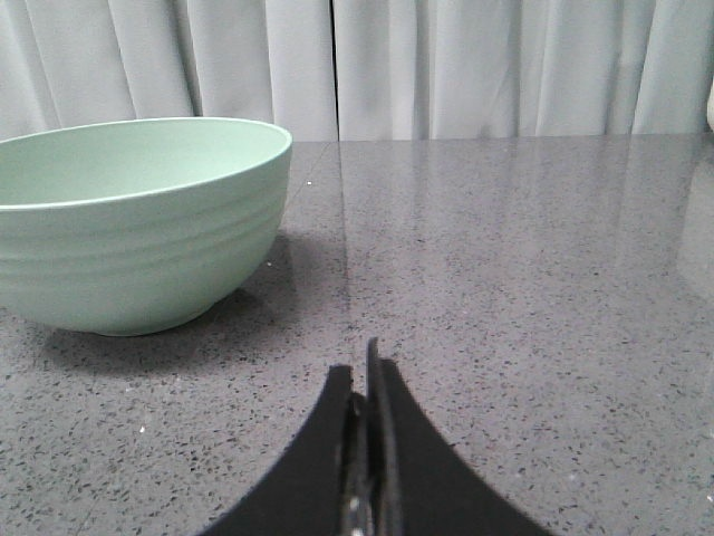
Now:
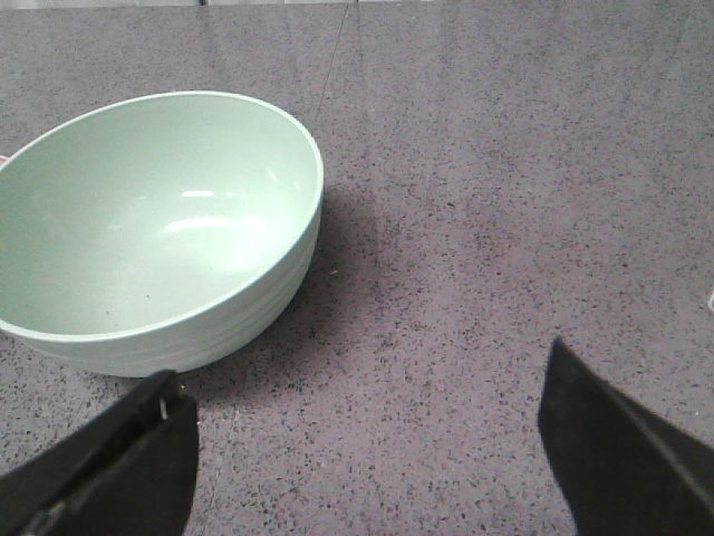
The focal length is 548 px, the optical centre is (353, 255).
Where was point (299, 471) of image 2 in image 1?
[241, 424]
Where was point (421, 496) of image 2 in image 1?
hidden
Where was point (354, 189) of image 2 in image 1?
[326, 233]
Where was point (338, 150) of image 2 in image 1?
[313, 212]
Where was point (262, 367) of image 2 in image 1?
[213, 346]
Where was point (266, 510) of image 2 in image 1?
[195, 458]
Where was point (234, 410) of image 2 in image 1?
[175, 378]
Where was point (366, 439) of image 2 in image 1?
hidden
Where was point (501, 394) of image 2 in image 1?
[476, 360]
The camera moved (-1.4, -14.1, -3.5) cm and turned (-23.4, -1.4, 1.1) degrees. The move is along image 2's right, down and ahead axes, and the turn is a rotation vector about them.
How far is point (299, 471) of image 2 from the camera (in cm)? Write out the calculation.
Match in image 1: (241, 424)
Lens distortion: small
Without the rotation = (241, 424) rotated by (23.4, 1.4, -1.1) degrees = (260, 197)
Shift in y = 197 - 471 = -274 px
Pixels from centre = 197 - 255 = -58 px
Depth = (focal length * move down - pixels from centre * move ahead) / shift = (548 * (-14.1) - (-58) * (-3.5)) / (-274) = (-7726.8 - 203) / (-274) = -7929.8 / (-274) = 28.9 cm
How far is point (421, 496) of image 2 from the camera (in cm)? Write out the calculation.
Match in image 1: hidden, so can't triangulate
Depth by eye ≈ 27.6 cm
